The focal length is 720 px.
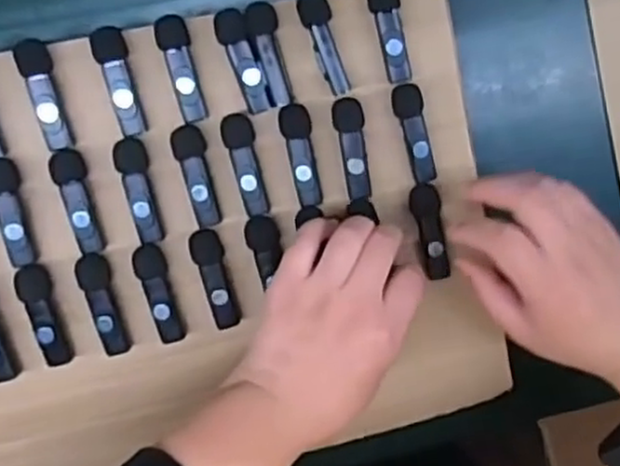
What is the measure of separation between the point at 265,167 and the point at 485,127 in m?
0.17

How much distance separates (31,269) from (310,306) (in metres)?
0.18

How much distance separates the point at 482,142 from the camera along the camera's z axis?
0.52 metres

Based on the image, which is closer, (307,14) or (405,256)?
(307,14)

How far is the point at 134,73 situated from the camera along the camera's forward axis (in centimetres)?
44.0

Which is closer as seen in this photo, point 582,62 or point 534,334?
point 534,334

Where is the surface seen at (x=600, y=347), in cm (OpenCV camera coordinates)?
(16.5, 6.4, 40.0)

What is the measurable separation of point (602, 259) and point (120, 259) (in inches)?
11.68

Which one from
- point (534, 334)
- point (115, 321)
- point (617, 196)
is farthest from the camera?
point (617, 196)

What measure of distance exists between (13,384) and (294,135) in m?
0.24

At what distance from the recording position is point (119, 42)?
430 millimetres

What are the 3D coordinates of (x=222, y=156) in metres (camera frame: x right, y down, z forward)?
(-0.054, -0.050, 0.456)

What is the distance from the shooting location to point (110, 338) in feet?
1.55

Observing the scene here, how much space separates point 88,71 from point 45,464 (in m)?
0.26

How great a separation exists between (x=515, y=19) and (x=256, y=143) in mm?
212

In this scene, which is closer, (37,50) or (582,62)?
(37,50)

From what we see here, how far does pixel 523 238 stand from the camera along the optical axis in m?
0.39

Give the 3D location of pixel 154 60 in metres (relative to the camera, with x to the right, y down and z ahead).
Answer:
(-0.094, -0.107, 0.442)

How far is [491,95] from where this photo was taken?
50.7cm

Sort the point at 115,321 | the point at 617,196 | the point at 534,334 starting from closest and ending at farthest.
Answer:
1. the point at 534,334
2. the point at 115,321
3. the point at 617,196

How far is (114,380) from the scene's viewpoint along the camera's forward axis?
48.6cm

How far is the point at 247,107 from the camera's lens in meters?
0.45

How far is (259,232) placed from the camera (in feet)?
1.51
